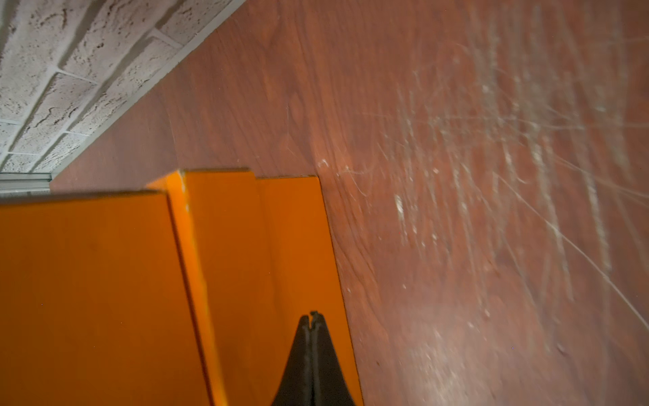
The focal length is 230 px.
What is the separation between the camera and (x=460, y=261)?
0.484 feet

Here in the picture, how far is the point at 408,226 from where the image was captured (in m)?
0.160

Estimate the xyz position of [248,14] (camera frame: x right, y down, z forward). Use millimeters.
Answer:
(-62, -162, 213)

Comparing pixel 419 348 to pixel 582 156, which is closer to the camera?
pixel 582 156

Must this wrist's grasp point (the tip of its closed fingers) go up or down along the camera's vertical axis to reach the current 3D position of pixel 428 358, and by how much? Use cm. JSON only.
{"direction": "down", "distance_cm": 5.4}

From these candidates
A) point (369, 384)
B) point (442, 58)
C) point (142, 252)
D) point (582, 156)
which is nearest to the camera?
point (142, 252)

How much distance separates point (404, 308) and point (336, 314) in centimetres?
5.1

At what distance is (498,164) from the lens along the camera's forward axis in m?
0.134

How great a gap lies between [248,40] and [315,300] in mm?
223

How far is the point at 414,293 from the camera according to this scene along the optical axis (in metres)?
0.163

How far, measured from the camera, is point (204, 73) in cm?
25.0

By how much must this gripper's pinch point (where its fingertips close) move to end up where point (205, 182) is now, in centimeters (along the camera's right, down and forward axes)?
(-4.8, -5.7, 0.2)

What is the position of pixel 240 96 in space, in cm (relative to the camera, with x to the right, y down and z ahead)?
(-7.5, -9.6, 22.6)

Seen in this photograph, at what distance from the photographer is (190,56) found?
0.261 m

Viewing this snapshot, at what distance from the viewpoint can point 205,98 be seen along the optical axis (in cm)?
25.2

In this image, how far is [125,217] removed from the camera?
7.7 centimetres

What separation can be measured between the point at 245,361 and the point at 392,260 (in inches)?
4.48

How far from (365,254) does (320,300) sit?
47 millimetres

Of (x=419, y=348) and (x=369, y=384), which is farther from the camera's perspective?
(x=369, y=384)

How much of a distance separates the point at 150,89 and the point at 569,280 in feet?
1.443

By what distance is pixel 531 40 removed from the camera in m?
0.124

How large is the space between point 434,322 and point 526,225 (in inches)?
3.19

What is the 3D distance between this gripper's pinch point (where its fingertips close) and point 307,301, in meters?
0.056

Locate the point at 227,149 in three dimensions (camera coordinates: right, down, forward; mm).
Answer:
(-92, -50, 240)

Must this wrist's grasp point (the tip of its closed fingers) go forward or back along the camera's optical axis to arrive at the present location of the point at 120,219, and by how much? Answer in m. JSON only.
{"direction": "back", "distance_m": 0.019}

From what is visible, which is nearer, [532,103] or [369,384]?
[532,103]

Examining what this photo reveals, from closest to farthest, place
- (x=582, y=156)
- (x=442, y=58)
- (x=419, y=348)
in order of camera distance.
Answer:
1. (x=582, y=156)
2. (x=442, y=58)
3. (x=419, y=348)
